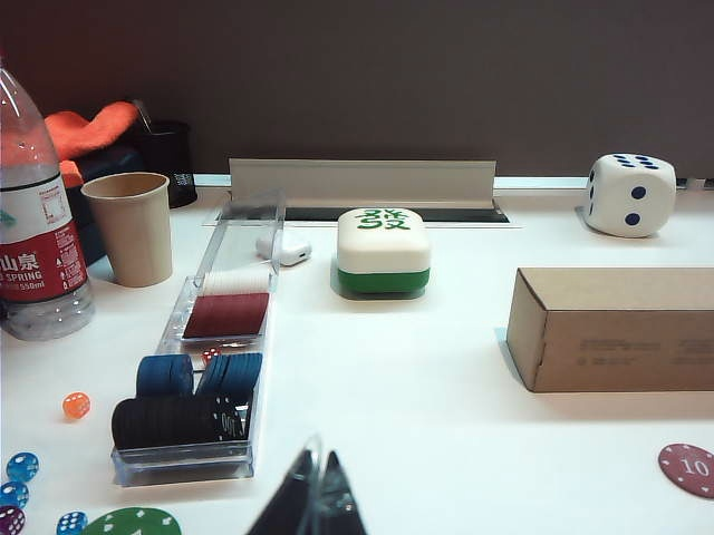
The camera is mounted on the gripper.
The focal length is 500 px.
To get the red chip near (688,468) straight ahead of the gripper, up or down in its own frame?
down
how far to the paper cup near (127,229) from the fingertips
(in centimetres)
~41.8 centimetres
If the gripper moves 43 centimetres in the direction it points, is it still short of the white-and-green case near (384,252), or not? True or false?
false
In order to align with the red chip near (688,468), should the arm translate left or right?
right
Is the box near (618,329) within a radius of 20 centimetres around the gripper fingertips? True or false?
false
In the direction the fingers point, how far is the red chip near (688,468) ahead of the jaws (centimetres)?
~14.1 centimetres
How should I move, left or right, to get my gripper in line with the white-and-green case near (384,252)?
right
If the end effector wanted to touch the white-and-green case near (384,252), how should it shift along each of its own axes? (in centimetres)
right by 2.2 centimetres, then down by 12.4 centimetres, then forward by 33.4 centimetres
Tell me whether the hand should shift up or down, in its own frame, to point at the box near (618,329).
down
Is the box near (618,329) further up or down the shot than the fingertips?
up
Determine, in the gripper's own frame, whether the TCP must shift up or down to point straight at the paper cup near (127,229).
down
